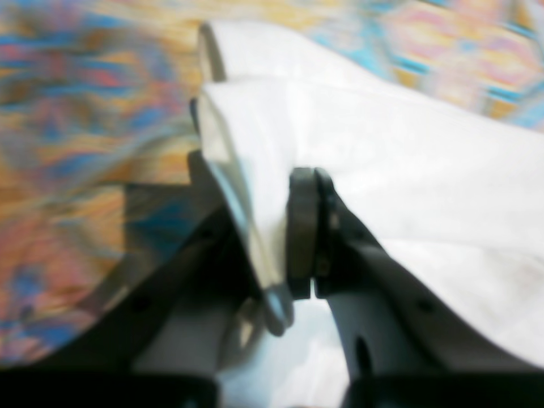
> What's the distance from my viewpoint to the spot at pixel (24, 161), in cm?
14.7 cm
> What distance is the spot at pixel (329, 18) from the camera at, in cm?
14.1 cm
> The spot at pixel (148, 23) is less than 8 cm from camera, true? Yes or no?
no
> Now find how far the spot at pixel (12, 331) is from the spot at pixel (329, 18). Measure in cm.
21.0 cm
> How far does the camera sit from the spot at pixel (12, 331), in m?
0.152 m
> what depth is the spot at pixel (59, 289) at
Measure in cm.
15.2 cm
